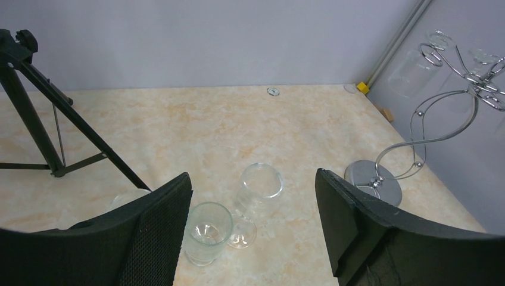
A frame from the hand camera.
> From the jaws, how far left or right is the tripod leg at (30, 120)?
32cm left.
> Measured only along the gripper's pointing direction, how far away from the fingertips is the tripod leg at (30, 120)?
17cm.
